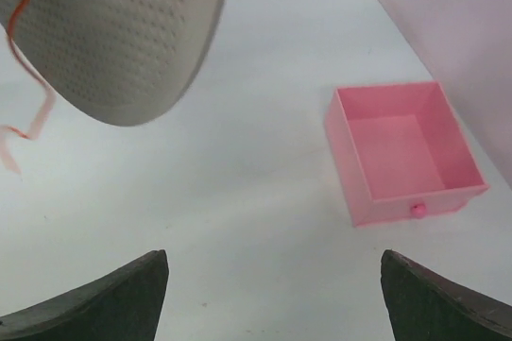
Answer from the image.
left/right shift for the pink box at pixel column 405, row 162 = right 18.3 cm
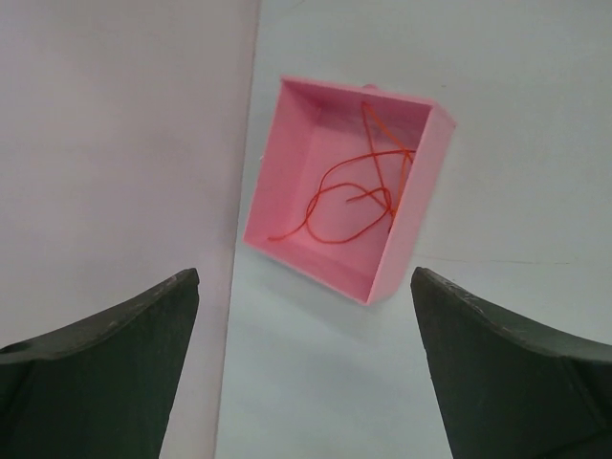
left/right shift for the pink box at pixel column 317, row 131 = right 1.2 cm
